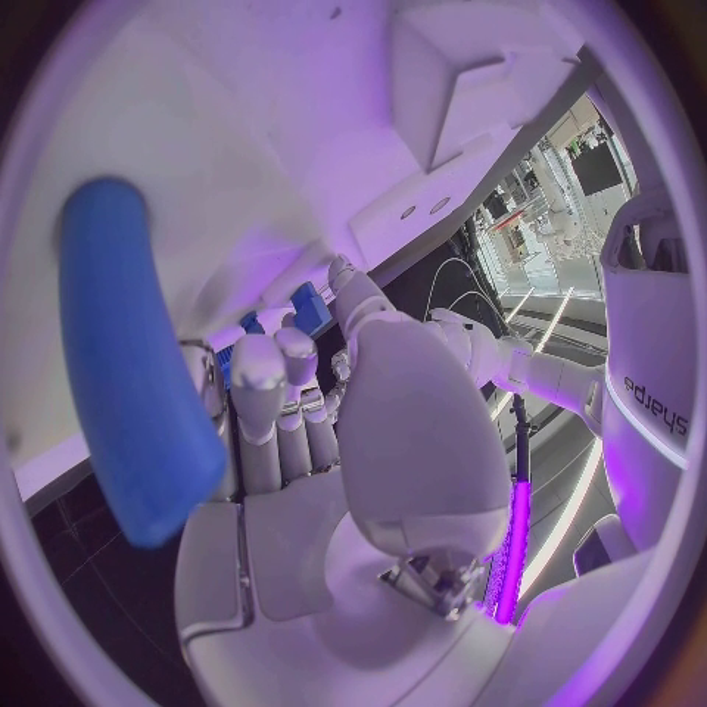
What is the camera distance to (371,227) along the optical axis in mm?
117

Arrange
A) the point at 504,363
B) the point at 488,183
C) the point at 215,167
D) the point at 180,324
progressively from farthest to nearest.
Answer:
the point at 504,363 → the point at 488,183 → the point at 180,324 → the point at 215,167

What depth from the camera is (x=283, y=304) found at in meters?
0.136

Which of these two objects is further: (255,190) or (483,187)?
(483,187)

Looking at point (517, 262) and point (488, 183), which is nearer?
point (488, 183)

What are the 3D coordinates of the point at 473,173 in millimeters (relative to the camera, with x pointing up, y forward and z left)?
(128, 126, -111)

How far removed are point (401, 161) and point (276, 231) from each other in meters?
0.069

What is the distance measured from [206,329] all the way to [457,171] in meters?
0.188

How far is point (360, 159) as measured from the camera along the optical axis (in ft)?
0.220

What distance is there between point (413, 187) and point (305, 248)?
0.072 meters

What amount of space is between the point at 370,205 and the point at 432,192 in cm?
5.1

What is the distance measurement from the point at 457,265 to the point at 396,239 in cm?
58.1

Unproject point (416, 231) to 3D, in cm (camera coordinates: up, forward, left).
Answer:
(10.4, 19.0, -7.3)

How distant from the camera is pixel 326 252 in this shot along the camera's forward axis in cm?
12.1

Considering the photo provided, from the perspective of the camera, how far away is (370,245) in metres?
0.145

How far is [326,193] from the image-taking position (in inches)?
2.97

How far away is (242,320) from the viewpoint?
0.129 meters

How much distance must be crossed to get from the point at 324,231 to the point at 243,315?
0.236ft

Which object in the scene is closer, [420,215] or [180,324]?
[180,324]

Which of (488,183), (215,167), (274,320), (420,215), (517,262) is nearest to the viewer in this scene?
(215,167)

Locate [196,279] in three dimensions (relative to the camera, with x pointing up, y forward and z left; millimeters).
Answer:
(24, 64, 60)

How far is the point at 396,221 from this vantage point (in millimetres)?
131

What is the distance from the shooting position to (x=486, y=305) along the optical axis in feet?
2.045
